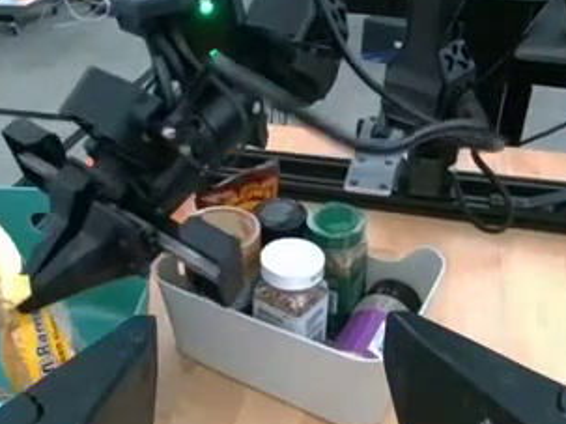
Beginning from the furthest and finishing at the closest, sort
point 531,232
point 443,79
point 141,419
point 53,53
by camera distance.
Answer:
point 53,53 > point 531,232 > point 443,79 > point 141,419

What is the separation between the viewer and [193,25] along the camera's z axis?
34.5 centimetres

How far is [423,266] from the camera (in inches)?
19.11

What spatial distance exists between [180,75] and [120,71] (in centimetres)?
311.8

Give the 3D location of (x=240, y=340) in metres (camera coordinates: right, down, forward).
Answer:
(-0.032, 0.093, 0.436)

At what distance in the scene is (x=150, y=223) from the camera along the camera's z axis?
0.348 meters

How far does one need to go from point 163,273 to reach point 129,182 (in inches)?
5.02

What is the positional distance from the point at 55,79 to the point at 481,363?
3.492 metres

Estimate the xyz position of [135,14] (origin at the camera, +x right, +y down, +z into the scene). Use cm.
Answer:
(-8.3, -11.0, 33.2)

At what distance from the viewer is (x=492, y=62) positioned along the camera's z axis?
2.996ft

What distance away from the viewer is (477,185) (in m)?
0.674

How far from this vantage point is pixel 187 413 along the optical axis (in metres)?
0.443

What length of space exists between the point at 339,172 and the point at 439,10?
22.3cm

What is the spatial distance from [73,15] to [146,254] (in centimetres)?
433.0

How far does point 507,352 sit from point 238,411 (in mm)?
220

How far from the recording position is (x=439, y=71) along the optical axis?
1.861 feet

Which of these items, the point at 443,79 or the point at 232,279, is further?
the point at 443,79

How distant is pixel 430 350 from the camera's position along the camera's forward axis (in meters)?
0.091

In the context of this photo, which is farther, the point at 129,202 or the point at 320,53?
the point at 320,53

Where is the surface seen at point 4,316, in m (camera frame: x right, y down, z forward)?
(-0.157, 0.059, 0.323)

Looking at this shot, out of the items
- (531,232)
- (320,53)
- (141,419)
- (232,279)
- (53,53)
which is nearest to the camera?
(141,419)

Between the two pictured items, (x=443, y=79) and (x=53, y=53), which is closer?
(x=443, y=79)

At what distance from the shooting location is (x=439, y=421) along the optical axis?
0.087 m
